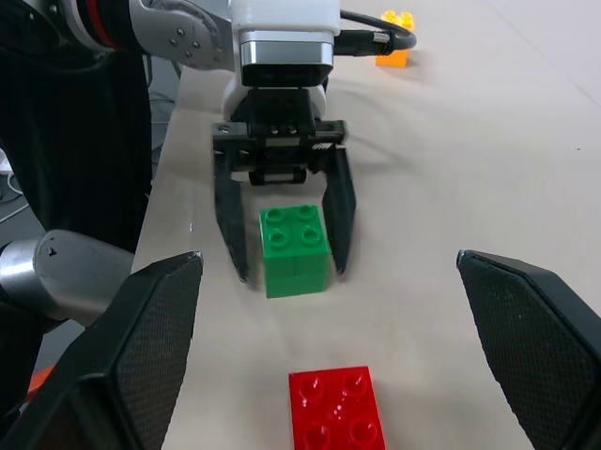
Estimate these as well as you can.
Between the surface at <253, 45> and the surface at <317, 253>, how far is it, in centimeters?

I'd say 9.6 cm.

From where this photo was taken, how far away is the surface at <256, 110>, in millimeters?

The surface at <256, 110> sits about 203 mm away.

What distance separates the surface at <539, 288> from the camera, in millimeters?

The depth is 72 mm.

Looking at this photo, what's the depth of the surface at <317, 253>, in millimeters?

Depth: 175 mm.

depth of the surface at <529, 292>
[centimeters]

About 7.3 cm from the camera.

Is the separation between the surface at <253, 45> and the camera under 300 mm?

yes

